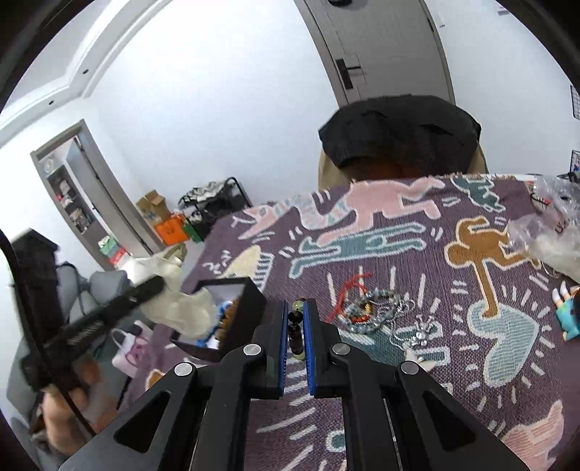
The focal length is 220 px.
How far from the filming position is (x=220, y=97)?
1377 mm

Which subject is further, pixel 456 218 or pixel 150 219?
pixel 150 219

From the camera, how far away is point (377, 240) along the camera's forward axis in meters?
0.348

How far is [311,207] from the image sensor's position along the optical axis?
1.572ft

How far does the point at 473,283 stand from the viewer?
0.726ft

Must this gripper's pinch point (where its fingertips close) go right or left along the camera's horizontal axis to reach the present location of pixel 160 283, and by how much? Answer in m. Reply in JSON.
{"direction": "left", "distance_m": 0.128}

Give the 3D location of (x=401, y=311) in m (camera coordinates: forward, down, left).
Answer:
(0.242, 0.075, -0.132)

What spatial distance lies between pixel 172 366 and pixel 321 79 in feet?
5.521

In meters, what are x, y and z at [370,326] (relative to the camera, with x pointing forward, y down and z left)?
(0.242, 0.091, -0.091)

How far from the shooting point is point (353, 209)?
1.404ft

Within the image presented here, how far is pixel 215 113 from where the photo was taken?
1474 mm

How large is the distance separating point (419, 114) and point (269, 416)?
724 millimetres

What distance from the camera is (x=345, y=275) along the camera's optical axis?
0.322 m

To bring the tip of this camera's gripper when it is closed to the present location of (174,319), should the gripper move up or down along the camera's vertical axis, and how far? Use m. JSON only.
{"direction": "down", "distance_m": 0.035}

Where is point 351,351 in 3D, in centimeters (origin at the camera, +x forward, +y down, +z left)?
(7.7, 3.9, -2.2)

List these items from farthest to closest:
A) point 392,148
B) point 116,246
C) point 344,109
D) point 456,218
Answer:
1. point 116,246
2. point 344,109
3. point 392,148
4. point 456,218

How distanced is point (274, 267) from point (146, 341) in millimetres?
1348

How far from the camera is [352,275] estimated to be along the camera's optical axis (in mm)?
316

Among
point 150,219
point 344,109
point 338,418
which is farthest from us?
point 150,219

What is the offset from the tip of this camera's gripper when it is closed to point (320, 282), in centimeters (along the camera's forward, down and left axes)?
(19.9, 1.3, -3.9)

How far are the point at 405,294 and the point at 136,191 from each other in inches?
113.57

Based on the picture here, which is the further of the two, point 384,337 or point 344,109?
point 344,109

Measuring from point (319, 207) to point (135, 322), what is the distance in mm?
1460

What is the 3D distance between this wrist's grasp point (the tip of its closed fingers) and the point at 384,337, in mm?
160

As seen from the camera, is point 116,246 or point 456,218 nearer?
point 456,218

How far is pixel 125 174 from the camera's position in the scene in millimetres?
1991

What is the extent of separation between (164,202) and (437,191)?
259.4cm
